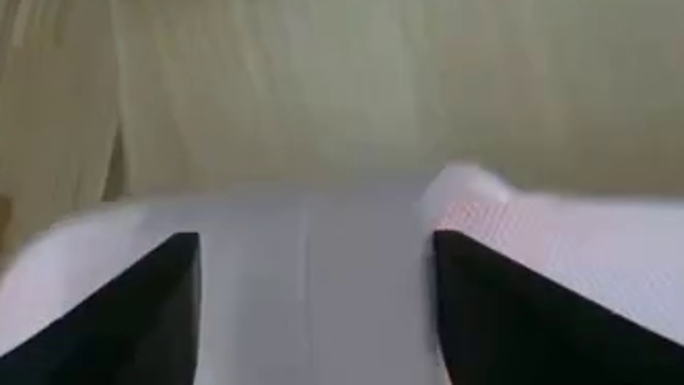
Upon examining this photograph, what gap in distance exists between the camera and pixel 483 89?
32.7cm

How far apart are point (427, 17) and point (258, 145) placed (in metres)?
0.106

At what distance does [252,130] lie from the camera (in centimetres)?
34.6

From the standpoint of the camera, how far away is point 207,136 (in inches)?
13.80

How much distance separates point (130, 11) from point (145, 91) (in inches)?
1.99

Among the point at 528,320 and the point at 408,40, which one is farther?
the point at 408,40

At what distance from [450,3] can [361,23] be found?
4.5 centimetres

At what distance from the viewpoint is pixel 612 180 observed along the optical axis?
1.022 feet

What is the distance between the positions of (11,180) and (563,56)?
30.3 cm

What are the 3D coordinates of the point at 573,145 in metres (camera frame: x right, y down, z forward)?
(0.103, -0.022, 0.316)

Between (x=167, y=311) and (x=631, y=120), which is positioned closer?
(x=167, y=311)

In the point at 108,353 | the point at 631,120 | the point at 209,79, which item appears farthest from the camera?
the point at 209,79

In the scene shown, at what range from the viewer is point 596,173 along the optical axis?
313 mm

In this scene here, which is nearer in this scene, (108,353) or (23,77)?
(108,353)

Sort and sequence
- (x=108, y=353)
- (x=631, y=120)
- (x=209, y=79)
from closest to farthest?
1. (x=108, y=353)
2. (x=631, y=120)
3. (x=209, y=79)

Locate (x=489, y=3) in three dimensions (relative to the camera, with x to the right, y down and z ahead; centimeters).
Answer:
(7.1, -9.3, 33.1)

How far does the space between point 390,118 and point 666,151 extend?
0.121m

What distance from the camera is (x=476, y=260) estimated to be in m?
0.097

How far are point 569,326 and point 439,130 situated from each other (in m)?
0.255

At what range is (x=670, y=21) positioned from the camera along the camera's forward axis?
0.315 meters

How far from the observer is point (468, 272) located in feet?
0.308

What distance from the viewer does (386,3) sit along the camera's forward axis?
34.1 cm

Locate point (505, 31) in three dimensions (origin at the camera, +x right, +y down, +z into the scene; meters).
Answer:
(0.078, -0.077, 0.328)
